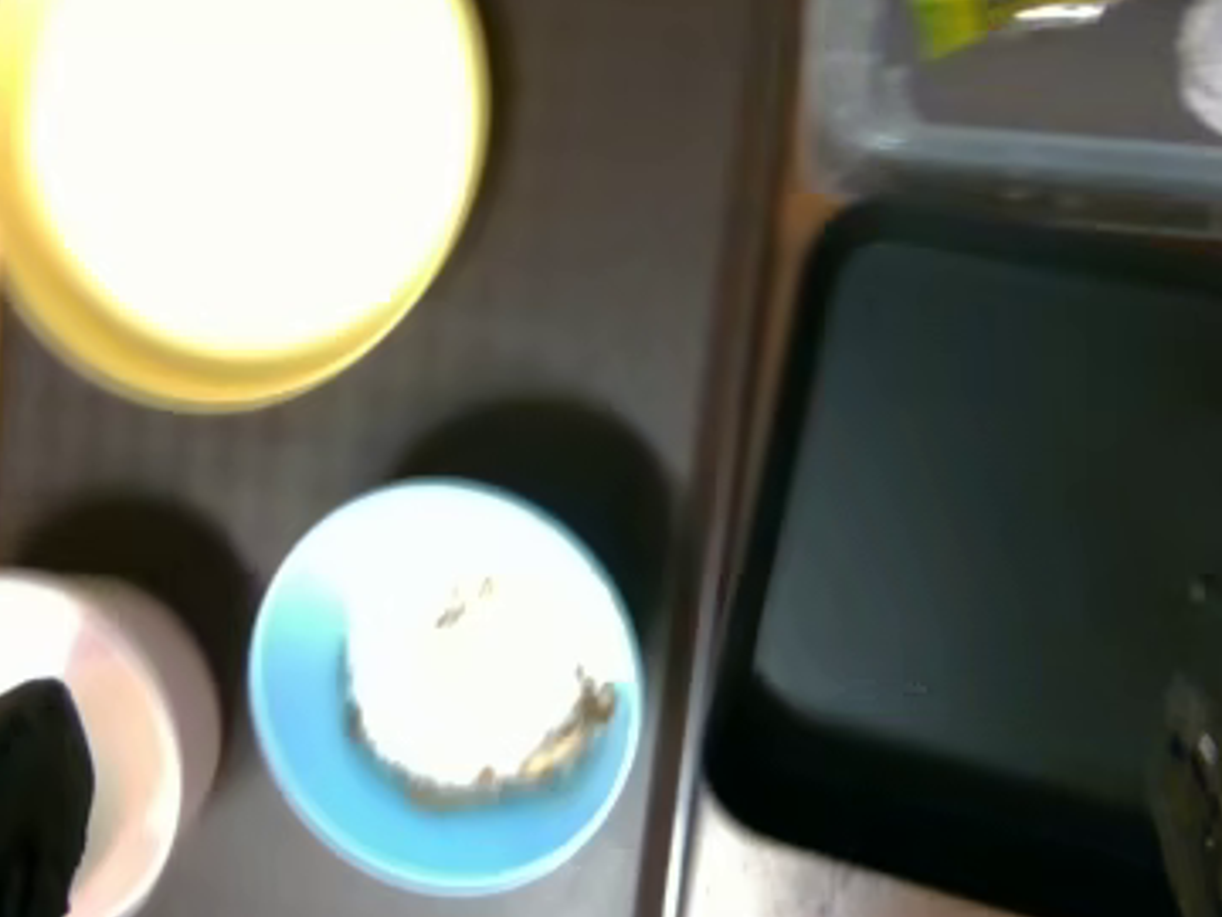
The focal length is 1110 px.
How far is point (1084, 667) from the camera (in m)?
0.330
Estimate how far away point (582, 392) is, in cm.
35.8
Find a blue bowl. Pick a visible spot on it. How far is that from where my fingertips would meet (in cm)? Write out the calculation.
Where the fingertips would meet: at (595, 769), depth ≈ 9.5 cm
Blue bowl: at (422, 528), depth ≈ 35.3 cm
Forward = object depth − fingertip depth = 35.3 − 9.5 = 25.8 cm
Right of the fingertips ≈ -5.6 cm
Down from the fingertips ≈ 1.7 cm
Straight-line distance = √(forward² + right² + down²) = √(25.8² + (-5.6)² + 1.7²) = 26.5 cm
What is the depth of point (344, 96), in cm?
36.8
